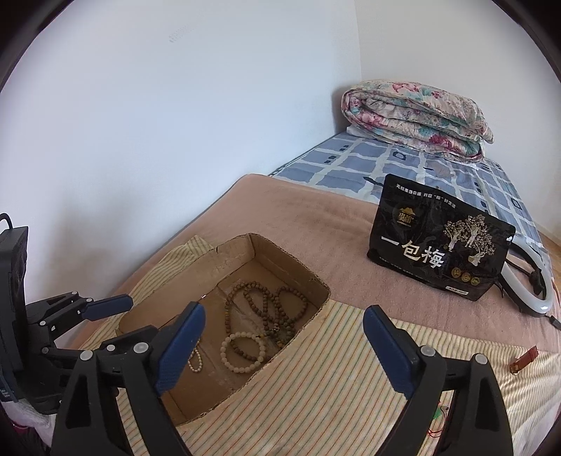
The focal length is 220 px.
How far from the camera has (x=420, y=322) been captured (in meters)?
0.252

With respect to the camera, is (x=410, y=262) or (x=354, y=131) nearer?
(x=410, y=262)

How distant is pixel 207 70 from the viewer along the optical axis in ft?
1.142

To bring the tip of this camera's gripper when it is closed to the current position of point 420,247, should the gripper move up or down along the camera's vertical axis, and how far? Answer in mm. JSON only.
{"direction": "up", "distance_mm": 30}

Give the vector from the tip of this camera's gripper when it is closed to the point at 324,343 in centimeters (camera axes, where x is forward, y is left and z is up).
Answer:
(12.8, -5.5, -9.3)

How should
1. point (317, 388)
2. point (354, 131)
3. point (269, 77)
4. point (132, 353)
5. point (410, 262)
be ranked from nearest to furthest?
point (132, 353), point (317, 388), point (410, 262), point (269, 77), point (354, 131)

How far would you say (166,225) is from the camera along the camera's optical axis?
1.442 ft

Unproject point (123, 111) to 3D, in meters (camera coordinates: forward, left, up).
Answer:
(0.255, 0.286, 0.239)

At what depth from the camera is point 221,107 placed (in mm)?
432

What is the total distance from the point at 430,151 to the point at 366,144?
12.46 inches

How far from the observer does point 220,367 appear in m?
0.237

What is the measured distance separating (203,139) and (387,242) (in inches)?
17.34

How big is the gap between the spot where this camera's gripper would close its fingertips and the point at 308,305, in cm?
17.5

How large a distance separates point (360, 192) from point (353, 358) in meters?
0.414

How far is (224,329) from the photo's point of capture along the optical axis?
0.277m

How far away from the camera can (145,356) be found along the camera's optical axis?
0.063 metres

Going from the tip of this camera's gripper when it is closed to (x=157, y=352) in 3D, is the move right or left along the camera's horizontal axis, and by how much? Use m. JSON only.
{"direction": "left", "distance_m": 0.050}

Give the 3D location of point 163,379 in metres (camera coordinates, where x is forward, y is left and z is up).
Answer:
(0.061, 0.045, -0.052)

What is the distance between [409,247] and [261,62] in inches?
23.65

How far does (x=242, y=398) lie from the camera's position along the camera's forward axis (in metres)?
0.211

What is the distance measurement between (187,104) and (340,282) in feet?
1.528

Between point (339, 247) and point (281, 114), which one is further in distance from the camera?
point (281, 114)

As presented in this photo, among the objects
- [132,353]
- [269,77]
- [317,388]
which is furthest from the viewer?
[269,77]

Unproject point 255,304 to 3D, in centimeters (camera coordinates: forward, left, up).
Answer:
(29.9, 3.8, -8.8)

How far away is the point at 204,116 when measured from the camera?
40.9 cm

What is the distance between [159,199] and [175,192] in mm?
43

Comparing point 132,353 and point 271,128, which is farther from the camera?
point 271,128
